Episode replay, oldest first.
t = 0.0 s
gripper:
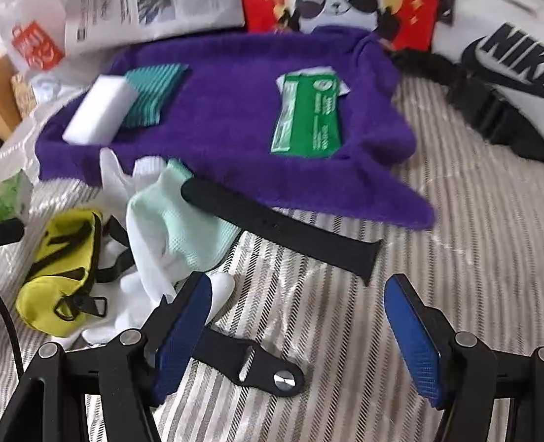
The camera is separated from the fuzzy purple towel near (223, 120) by 10.6 inches.
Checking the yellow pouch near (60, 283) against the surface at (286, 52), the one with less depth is the yellow pouch near (60, 283).
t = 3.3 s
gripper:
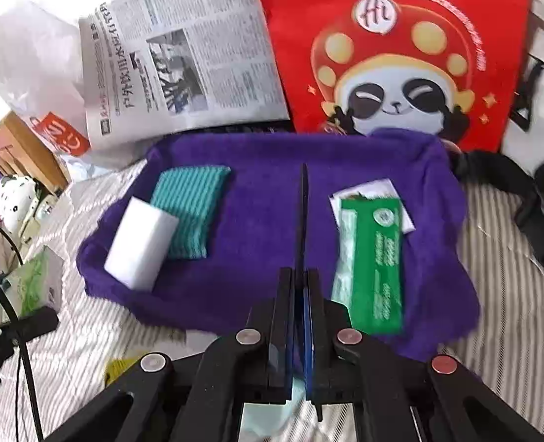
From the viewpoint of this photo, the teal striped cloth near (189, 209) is 12.2 inches away.
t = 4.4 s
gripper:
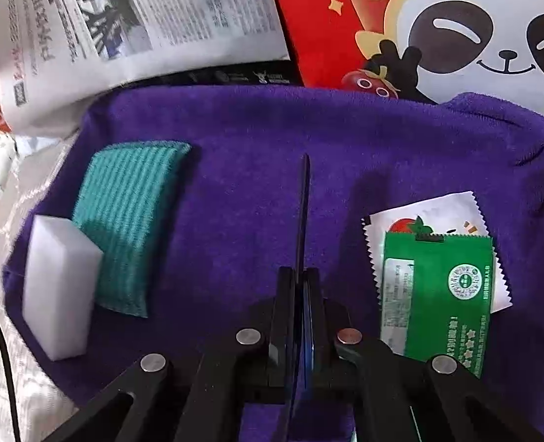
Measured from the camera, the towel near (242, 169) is 7.2 inches away.
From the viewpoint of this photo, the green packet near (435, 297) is 4.6 inches away.
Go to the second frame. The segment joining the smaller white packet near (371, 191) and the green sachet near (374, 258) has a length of 2.8 inches.
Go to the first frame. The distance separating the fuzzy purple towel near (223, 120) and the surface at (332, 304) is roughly 7.5 inches.
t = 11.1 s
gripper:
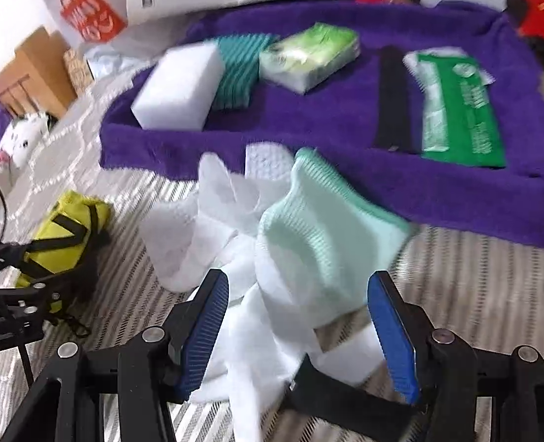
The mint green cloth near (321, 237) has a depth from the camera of 5.1 inches.
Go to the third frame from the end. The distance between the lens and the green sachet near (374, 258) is 9.1 inches.
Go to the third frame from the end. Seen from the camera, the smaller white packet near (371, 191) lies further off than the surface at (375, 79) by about 1.5 inches.
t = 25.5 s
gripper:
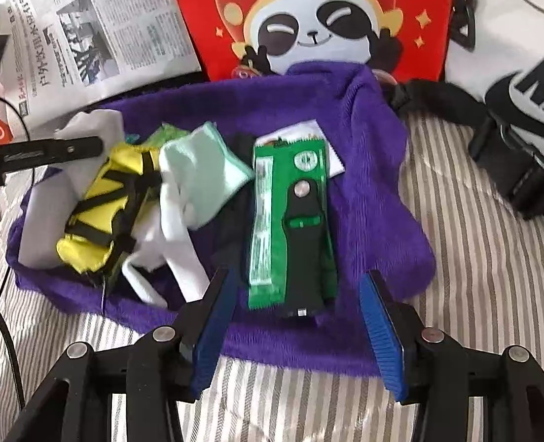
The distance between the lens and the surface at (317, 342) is 5.1 inches.
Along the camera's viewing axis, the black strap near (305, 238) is 7.4 inches out.
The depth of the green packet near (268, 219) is 8.1 inches.
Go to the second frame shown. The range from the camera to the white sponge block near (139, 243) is 10.2 inches.
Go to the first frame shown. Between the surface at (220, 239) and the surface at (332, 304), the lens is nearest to the surface at (332, 304).
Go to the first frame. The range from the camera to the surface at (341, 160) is 6.9 inches.
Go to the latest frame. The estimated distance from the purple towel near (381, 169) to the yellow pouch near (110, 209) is 7.1 inches.
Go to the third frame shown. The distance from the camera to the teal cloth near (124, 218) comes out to 7.0 inches.
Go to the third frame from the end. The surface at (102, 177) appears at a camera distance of 7.8 inches.
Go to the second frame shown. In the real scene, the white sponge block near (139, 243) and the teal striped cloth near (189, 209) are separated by 2.7 inches, point to point.
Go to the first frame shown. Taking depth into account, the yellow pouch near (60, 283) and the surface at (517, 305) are 11.0 inches apart.
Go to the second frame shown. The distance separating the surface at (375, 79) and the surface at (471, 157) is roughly 4.9 inches.
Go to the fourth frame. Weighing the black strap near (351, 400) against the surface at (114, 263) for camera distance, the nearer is the black strap near (351, 400).
